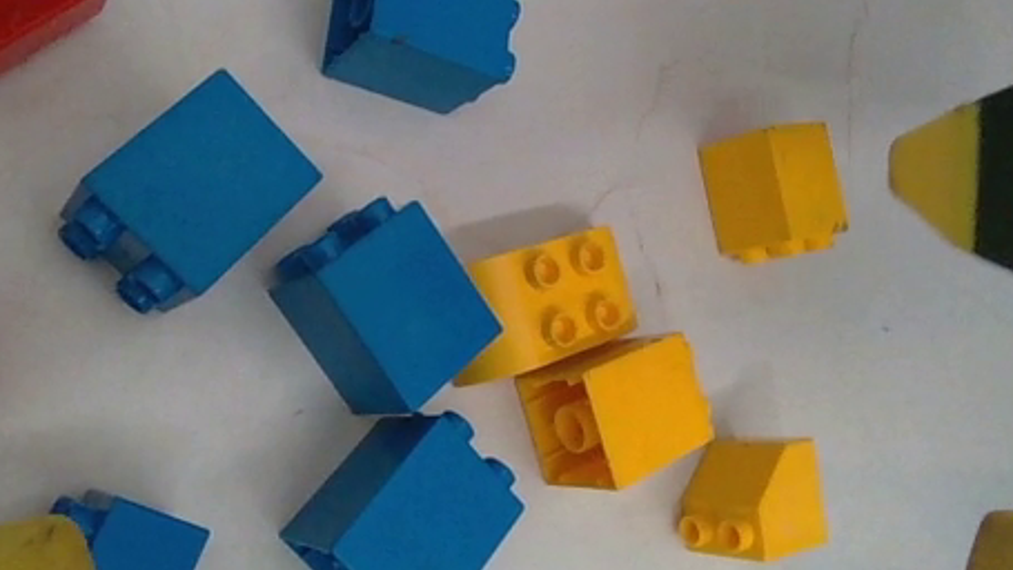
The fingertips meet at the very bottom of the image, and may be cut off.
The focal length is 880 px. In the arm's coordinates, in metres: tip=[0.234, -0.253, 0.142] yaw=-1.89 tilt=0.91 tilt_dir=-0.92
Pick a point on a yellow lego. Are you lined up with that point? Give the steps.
Yellow lego: pixel (559, 297)
Where the gripper would land if it went straight down: (195, 514)
Error right in the picture: about 0.086 m
Error up in the picture: about 0.054 m
Picture right, in the arm's axes = (cos(yaw), sin(yaw)) = (cos(-1.89), sin(-1.89)) = (-0.314, -0.949)
Picture up, in the arm's axes = (-sin(yaw), cos(yaw)) = (0.949, -0.314)
Move = error right * picture right + error up * picture up = 0.086 * (-0.314, -0.949) + 0.054 * (0.949, -0.314) = (0.024, -0.099) m
New position = tip + move = (0.234, -0.253) + (0.024, -0.099) = (0.258, -0.352) m
Distance to move = sqrt(0.024^2 + (-0.099)^2) = 0.102 m
Lined up (within 0.02 m)? 0.102 >= 0.02, so no
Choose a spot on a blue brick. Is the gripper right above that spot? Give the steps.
Blue brick: pixel (203, 181)
Where the gripper would land if it went straight down: (195, 514)
Error right in the picture: about -0.012 m
Error up in the picture: about 0.066 m
Picture right, in the arm's axes = (cos(yaw), sin(yaw)) = (cos(-1.89), sin(-1.89)) = (-0.314, -0.949)
Picture up, in the arm's axes = (-sin(yaw), cos(yaw)) = (0.949, -0.314)
Move = error right * picture right + error up * picture up = -0.012 * (-0.314, -0.949) + 0.066 * (0.949, -0.314) = (0.066, -0.009) m
New position = tip + move = (0.234, -0.253) + (0.066, -0.009) = (0.300, -0.262) m
Distance to move = sqrt(0.066^2 + (-0.009)^2) = 0.067 m
Lined up (within 0.02 m)? 0.067 >= 0.02, so no
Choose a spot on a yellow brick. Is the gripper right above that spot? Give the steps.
Yellow brick: pixel (771, 179)
Where the gripper would land if it went straight down: (195, 514)
Error right in the picture: about 0.165 m
Error up in the picture: about 0.099 m
Picture right, in the arm's axes = (cos(yaw), sin(yaw)) = (cos(-1.89), sin(-1.89)) = (-0.314, -0.949)
Picture up, in the arm's axes = (-sin(yaw), cos(yaw)) = (0.949, -0.314)
Move = error right * picture right + error up * picture up = 0.165 * (-0.314, -0.949) + 0.099 * (0.949, -0.314) = (0.042, -0.188) m
New position = tip + move = (0.234, -0.253) + (0.042, -0.188) = (0.276, -0.441) m
Distance to move = sqrt(0.042^2 + (-0.188)^2) = 0.193 m
Lined up (within 0.02 m)? 0.193 >= 0.02, so no
